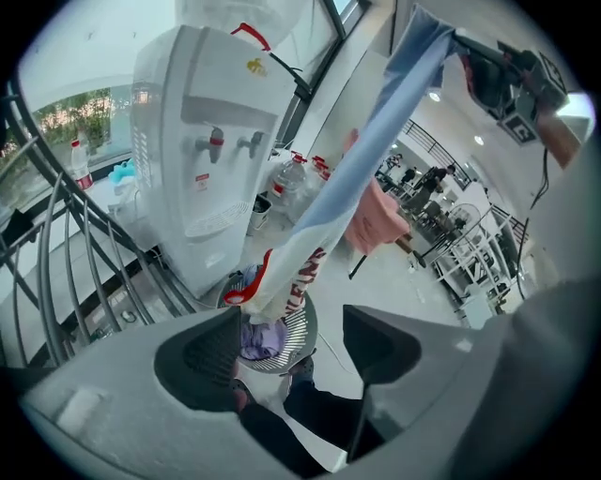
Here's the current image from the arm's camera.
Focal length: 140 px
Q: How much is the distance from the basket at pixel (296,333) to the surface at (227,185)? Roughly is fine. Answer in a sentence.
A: distance from the basket at pixel (296,333) to the surface at (227,185) is roughly 23 inches
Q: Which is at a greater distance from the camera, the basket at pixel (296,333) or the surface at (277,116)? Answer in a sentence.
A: In this photo, of the basket at pixel (296,333) and the surface at (277,116), the more distant one is the basket at pixel (296,333).
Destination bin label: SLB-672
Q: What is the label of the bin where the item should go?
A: SLB-672
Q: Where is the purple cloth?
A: In the round slotted basket
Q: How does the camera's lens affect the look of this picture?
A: It is a wide fisheye view with curved distortion and dark corners.
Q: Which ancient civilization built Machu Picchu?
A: The Inca civilization built Machu Picchu in the 15th century.
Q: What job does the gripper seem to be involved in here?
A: It seems to be moving pieces of clothing or cloth into or out of a basket.
